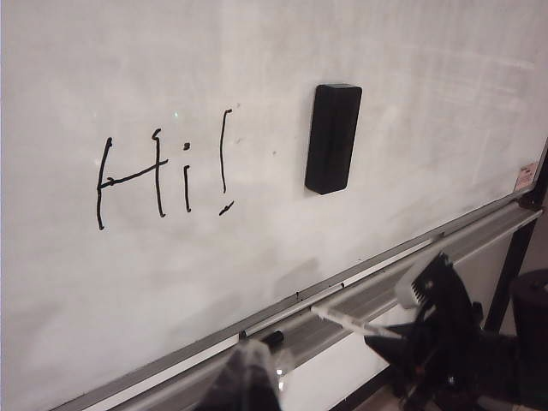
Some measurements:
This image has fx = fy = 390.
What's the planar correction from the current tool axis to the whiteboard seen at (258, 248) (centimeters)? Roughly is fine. Go 2 cm to the left and 19 cm down.
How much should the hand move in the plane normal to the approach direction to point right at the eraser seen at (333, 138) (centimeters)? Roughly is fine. The alignment correction needed for the eraser seen at (333, 138) in gripper coordinates is 6 cm to the right and 6 cm down.
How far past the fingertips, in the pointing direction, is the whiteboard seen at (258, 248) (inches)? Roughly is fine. Something like 12 in.
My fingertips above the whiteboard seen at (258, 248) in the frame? No.
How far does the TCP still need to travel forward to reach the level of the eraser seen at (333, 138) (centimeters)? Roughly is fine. About 35 cm along the axis.
